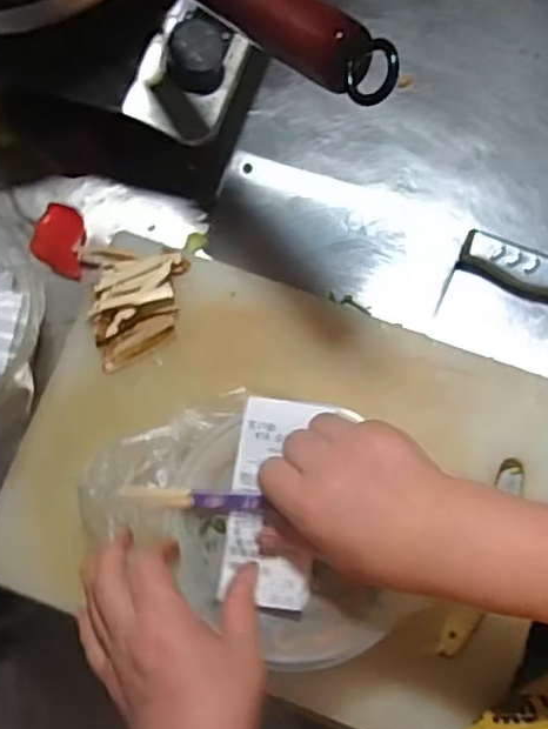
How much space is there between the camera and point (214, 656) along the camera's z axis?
1.218 ft

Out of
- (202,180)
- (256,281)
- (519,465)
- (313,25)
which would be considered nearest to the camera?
(313,25)

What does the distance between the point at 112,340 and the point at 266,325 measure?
0.11m

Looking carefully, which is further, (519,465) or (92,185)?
(92,185)

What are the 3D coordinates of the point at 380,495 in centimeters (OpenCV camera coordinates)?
(5.6, 6.8, 36.0)

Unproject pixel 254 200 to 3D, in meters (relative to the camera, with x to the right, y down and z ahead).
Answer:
(-0.013, -0.127, 0.583)

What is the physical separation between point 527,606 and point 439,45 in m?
0.48

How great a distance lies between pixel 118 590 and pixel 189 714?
80 millimetres

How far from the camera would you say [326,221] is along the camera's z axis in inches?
22.15

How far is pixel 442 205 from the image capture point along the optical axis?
0.57 metres

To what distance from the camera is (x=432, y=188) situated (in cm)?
57.2

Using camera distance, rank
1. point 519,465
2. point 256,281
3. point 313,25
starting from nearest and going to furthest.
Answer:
point 313,25, point 519,465, point 256,281

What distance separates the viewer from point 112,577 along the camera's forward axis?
40.6 centimetres

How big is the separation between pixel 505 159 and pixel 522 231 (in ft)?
0.20

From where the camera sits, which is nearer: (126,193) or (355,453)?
(355,453)

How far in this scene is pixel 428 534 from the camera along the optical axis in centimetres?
34.6

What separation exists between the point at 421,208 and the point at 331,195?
0.07 meters

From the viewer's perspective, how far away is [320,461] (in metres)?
0.38

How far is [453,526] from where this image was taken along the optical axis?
1.125 ft

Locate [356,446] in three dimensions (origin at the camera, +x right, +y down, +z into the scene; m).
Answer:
(0.046, 0.045, 0.381)

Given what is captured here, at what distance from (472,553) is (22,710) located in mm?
1163

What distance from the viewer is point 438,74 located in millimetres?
603

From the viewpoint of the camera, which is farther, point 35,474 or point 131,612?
point 35,474
